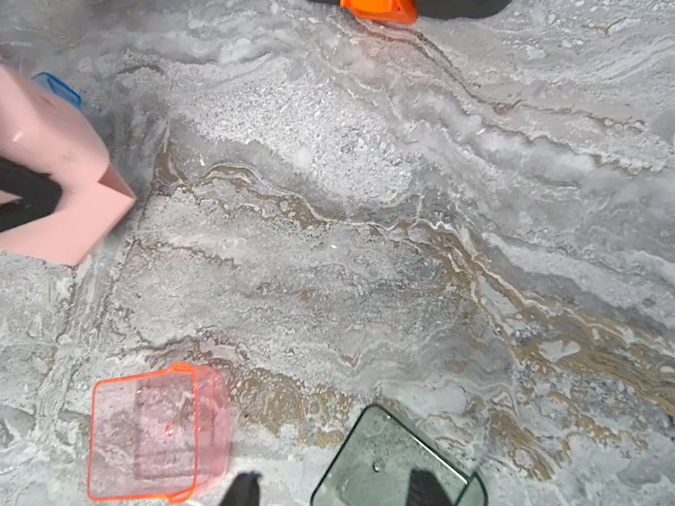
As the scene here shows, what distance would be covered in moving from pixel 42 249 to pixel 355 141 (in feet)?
0.60

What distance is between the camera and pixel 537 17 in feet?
0.82

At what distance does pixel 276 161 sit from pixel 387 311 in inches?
4.22

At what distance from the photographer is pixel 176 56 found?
1.045 ft

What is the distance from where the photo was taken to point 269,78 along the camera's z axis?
0.29 metres

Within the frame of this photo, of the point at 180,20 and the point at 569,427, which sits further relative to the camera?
the point at 180,20

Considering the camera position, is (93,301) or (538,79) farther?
(93,301)

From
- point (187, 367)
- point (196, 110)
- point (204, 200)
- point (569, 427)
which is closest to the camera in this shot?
point (569, 427)

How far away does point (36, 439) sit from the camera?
0.892 ft

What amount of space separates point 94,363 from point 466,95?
0.834 feet

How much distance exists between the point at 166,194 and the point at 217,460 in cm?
14.9

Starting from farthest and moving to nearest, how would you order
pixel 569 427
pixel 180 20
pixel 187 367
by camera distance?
pixel 180 20
pixel 187 367
pixel 569 427

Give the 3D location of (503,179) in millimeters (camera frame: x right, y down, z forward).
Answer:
(83, -35, 234)

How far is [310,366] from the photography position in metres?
0.24

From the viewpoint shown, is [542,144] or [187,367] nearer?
[542,144]

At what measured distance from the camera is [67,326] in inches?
11.25

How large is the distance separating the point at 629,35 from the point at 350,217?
0.17 m

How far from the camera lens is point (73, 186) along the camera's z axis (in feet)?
0.79

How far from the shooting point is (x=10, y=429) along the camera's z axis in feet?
0.91

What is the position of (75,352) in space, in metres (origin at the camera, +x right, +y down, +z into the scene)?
(-0.156, 0.054, 0.279)

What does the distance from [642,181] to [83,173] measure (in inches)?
10.77

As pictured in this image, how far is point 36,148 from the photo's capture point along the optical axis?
0.22 m

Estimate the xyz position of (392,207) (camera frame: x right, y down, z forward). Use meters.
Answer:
(0.029, -0.023, 0.247)
